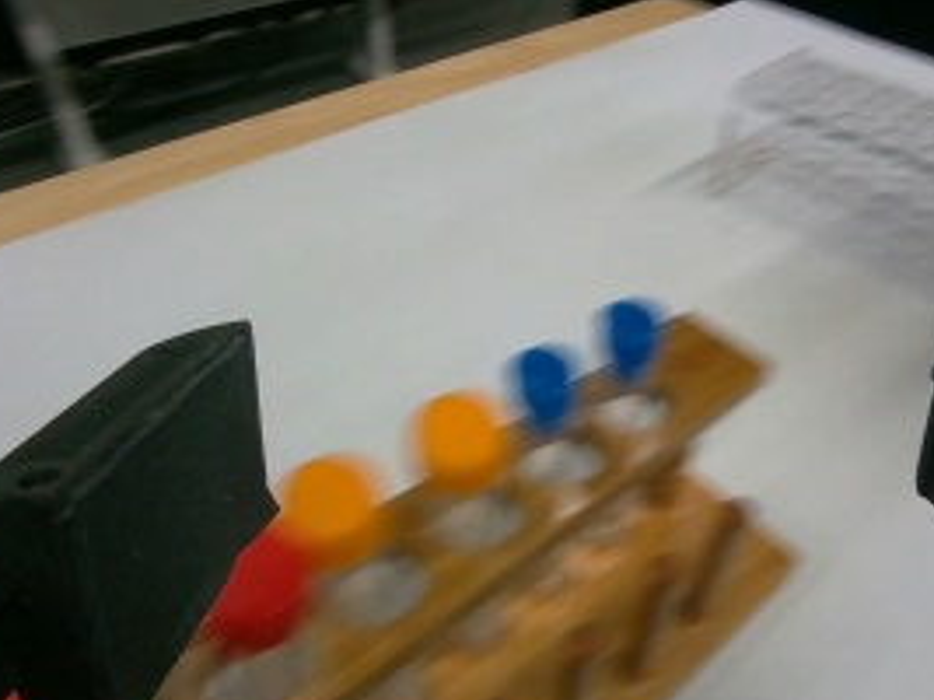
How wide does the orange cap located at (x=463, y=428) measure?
1.8 centimetres wide.
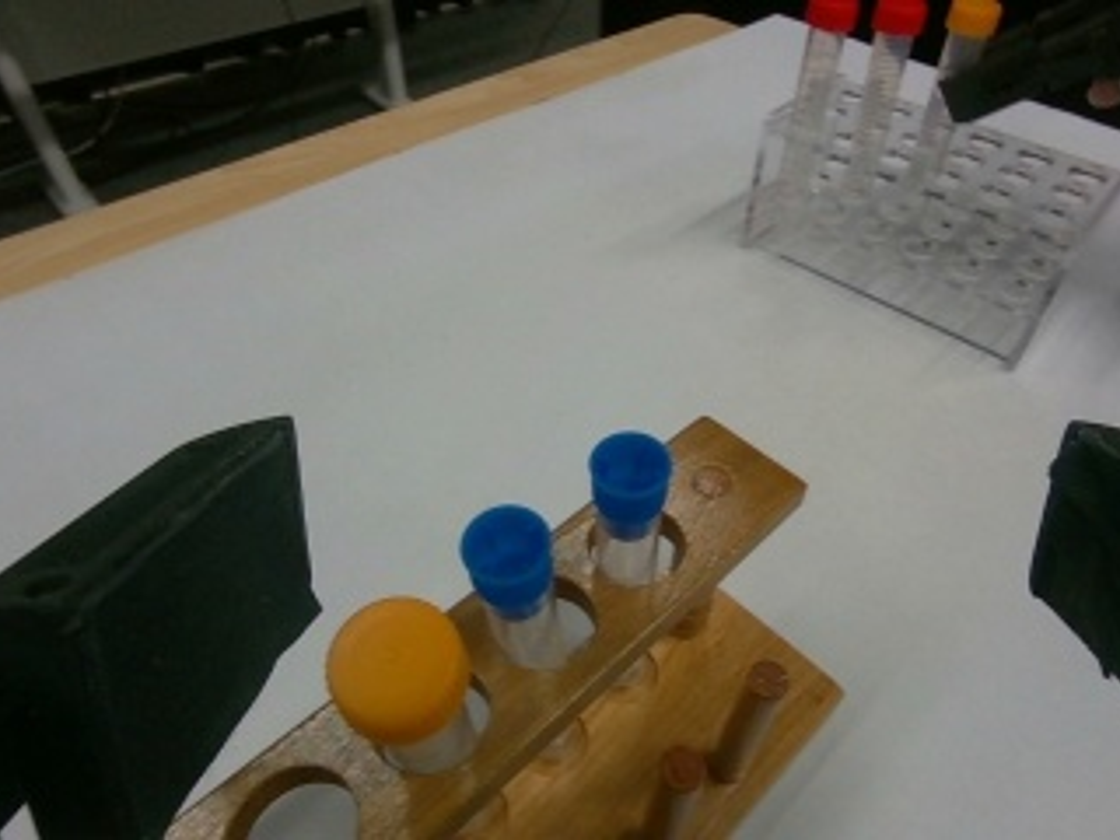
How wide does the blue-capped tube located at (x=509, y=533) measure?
1.3 centimetres wide.
